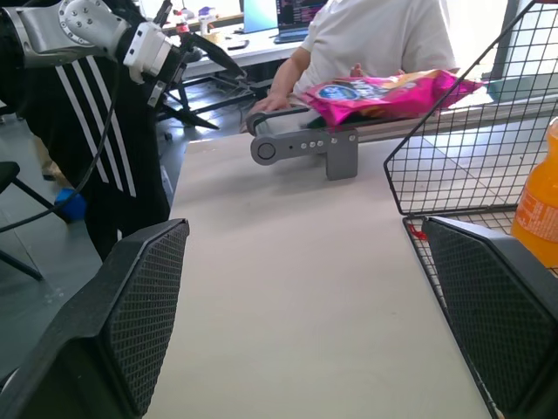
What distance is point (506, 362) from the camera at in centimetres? ~6.6 cm
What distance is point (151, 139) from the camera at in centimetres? ~77.6 cm
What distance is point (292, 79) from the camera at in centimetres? ~90.7 cm
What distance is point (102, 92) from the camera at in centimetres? ~69.1 cm
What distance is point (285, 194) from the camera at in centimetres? ~43.9 cm
